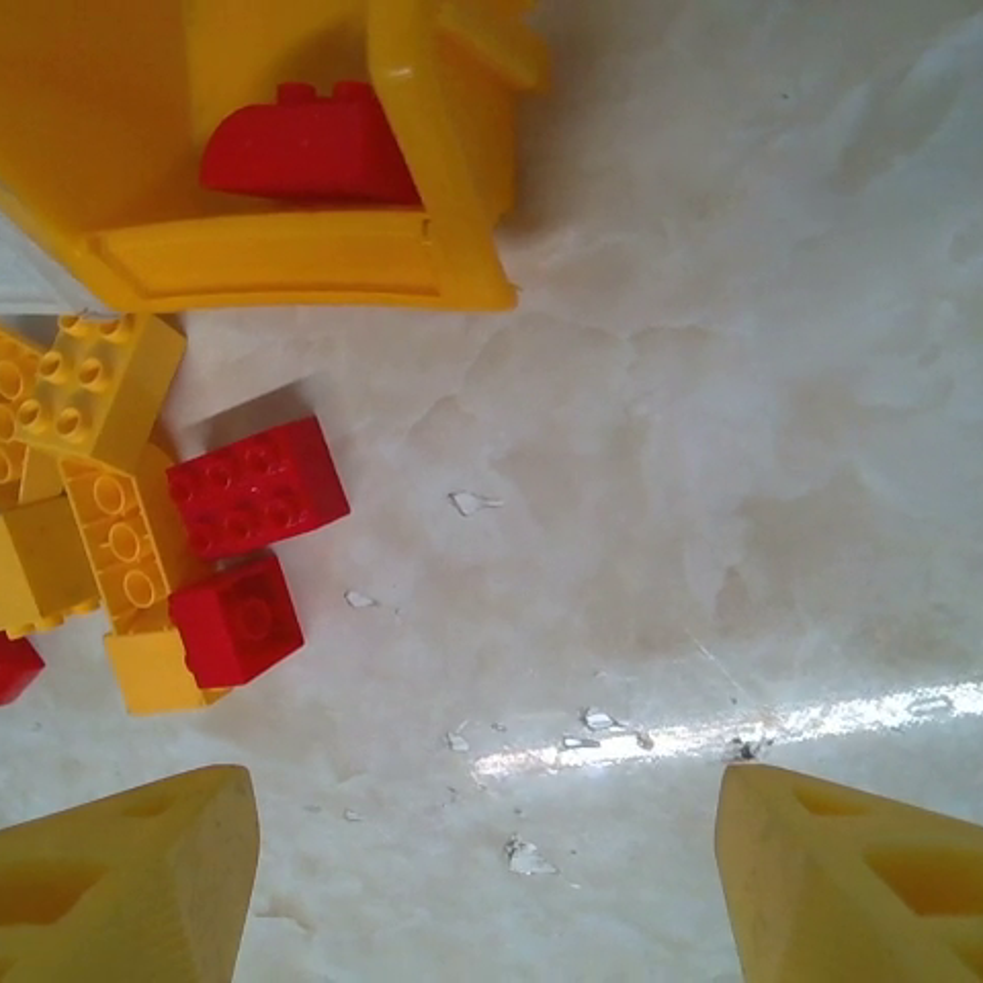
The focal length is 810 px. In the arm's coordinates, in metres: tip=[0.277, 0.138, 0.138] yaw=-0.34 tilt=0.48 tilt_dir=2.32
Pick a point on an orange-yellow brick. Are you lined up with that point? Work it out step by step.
Orange-yellow brick: pixel (105, 373)
Spot straight below the gripper: (692, 528)
Error right in the picture ≈ -0.164 m
Error up in the picture ≈ 0.036 m
Picture right, in the arm's axes = (cos(yaw), sin(yaw)) = (cos(-0.34), sin(-0.34)) = (0.943, -0.333)
Picture up, in the arm's axes = (-sin(yaw), cos(yaw)) = (0.333, 0.943)
Move = error right × picture right + error up × picture up = -0.164 × (0.943, -0.333) + 0.036 × (0.333, 0.943) = (-0.143, 0.089) m
Goal = tip + move = (0.277, 0.138) + (-0.143, 0.089) = (0.134, 0.227) m
Length of the move = √((-0.143)² + 0.089²) = 0.168 m
Lined up (within 0.02 m)? 0.168 ≥ 0.02, so no
